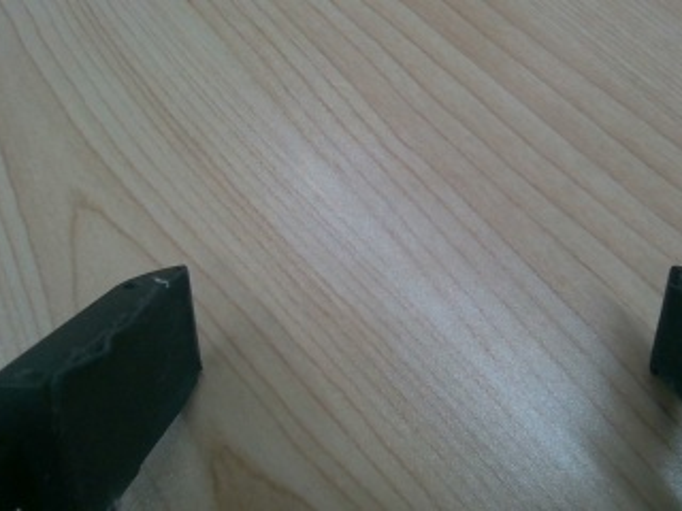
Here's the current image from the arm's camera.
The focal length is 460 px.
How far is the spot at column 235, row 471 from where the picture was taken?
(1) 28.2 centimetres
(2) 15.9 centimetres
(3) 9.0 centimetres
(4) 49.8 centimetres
(3) 9.0 centimetres
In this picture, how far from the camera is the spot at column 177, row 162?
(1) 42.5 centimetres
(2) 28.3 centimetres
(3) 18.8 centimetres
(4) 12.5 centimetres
(4) 12.5 centimetres
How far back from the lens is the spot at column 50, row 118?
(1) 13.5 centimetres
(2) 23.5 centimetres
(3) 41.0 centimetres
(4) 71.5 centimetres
(1) 13.5 centimetres
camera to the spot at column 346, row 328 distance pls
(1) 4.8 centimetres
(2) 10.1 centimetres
(2) 10.1 centimetres
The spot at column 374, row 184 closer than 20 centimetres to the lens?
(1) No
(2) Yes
(2) Yes
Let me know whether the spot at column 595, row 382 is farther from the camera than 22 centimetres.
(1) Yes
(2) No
(2) No
